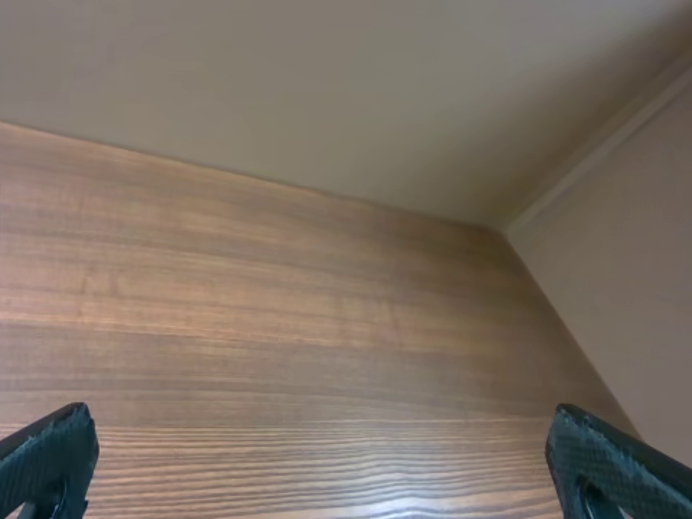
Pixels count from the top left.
Prompt: Quick check: how far is the surface at x=430, y=323 from the surface at x=228, y=42? In cm, please. Answer in JSON.
Response: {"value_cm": 57}

Prompt: Find the distance between the surface at x=603, y=193 and the surface at x=649, y=369. In cm, please. Answer in JSON.
Response: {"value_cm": 37}

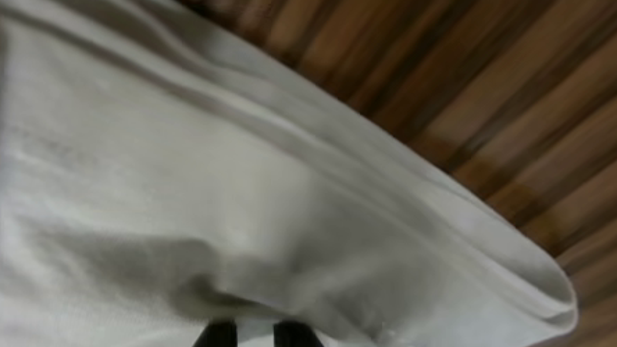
Prompt: Quick check: how far is the surface at x=498, y=132 from the surface at x=131, y=306? In cm, please. Answer in JSON.
Response: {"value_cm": 8}

Prompt: Find the distance between the surface at x=382, y=100 and the surface at x=11, y=75. In cm, please. Answer in JSON.
Response: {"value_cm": 6}

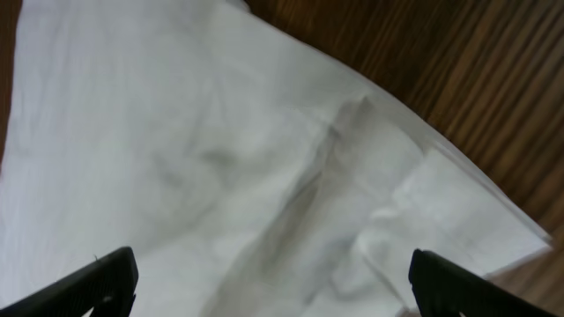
Prompt: Quick check: how far is the surface at x=313, y=62 from the surface at x=434, y=271? In cm, please. Answer in JSON.
Response: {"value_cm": 10}

Prompt: Find the distance between the surface at x=522, y=244 and the surface at x=493, y=249. In cm, please. Answer in JSON.
Response: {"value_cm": 1}

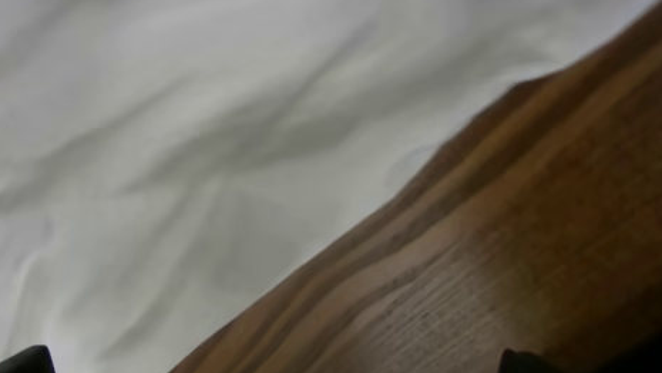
Prompt: Quick check: how far is the surface at x=138, y=16 from the surface at x=228, y=97? In cm, please. Answer in JSON.
Response: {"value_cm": 4}

Prompt: Find the distance between the surface at x=396, y=363 and the surface at x=358, y=79. In cm, please. Answer in JSON.
Response: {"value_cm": 13}

